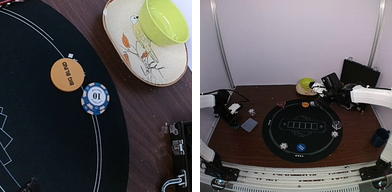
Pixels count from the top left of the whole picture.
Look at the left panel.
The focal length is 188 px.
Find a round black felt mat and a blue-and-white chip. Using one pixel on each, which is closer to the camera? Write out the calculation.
Round black felt mat: at (23, 99), depth ≈ 21.4 cm
Blue-and-white chip: at (95, 98), depth ≈ 26.3 cm
Comparison: 21.4 < 26.3
Closer to the camera: round black felt mat
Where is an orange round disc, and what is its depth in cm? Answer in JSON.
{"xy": [67, 74], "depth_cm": 25.2}
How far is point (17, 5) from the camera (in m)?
0.238
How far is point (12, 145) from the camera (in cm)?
19.2
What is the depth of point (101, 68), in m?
0.287
